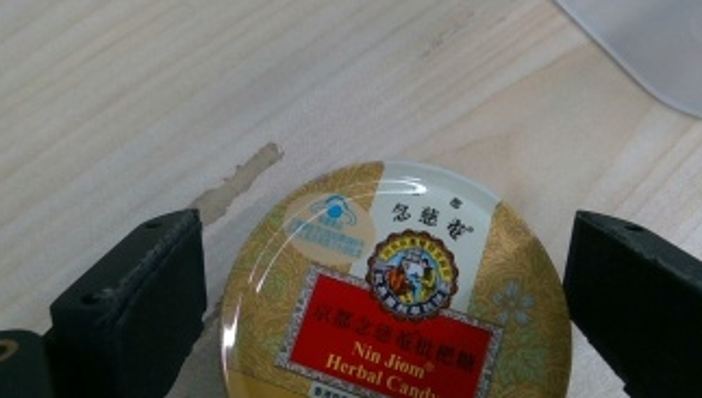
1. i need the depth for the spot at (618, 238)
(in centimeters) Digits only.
8.0
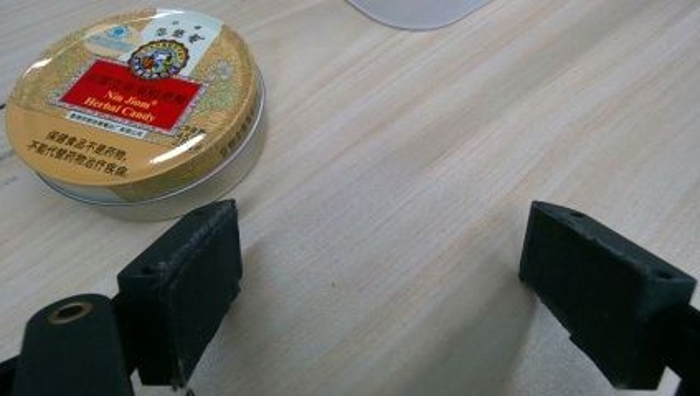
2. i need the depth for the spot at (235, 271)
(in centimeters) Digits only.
8.9
